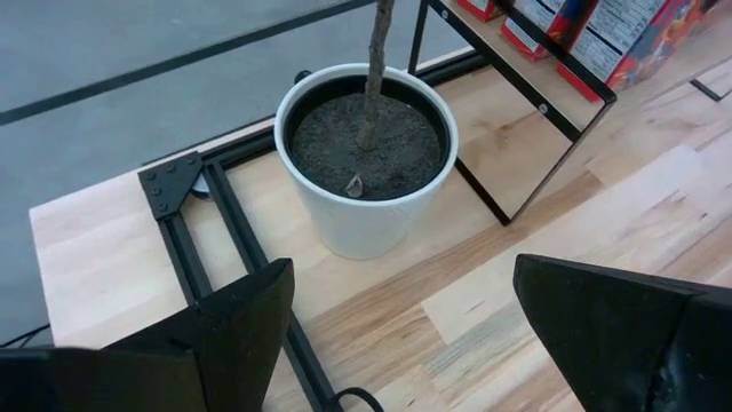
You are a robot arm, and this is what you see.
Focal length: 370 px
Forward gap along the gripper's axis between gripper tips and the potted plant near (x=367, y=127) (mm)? Measured along the approach axis, the fingertips are short of the potted plant near (x=367, y=127) by 171 millimetres.
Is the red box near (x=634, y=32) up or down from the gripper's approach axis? In the gripper's own frame, pointing straight at the red box near (x=634, y=32) requires the gripper to move up.
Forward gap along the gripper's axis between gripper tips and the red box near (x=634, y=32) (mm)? Measured along the approach axis, the fingertips are short of the red box near (x=634, y=32) by 164 millimetres.
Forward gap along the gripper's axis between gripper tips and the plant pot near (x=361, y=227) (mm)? Measured along the approach axis, the fingertips are short of the plant pot near (x=361, y=227) by 153 millimetres.
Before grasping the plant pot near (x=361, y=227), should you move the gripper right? No.
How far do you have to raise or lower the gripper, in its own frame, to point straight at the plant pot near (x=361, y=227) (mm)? The up/down move of the end effector in its own frame that lines it up with the plant pot near (x=361, y=227) is 48 millimetres down.
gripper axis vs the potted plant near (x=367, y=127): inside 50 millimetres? Yes.
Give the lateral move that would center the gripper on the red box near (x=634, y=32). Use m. Seen from the wrist camera, the red box near (x=634, y=32) is offset from the fingertips by 0.160 metres to the right.
